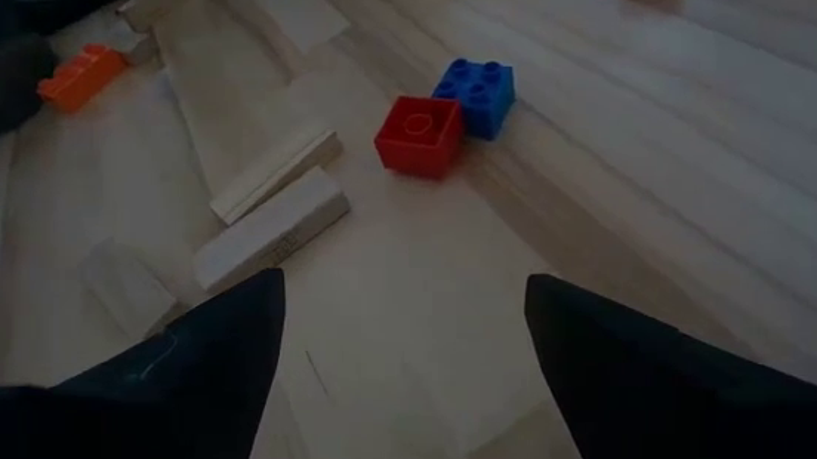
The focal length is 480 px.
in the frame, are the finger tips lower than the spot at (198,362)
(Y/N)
N
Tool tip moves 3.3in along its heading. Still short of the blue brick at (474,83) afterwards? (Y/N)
Y
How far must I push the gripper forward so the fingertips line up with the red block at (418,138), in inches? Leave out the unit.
4.7
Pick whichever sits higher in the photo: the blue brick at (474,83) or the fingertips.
the blue brick at (474,83)
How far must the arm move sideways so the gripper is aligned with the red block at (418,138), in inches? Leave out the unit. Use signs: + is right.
+0.5
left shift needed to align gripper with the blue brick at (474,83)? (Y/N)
N
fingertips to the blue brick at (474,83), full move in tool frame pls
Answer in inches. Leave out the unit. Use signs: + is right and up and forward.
[+1.6, +1.2, +5.4]
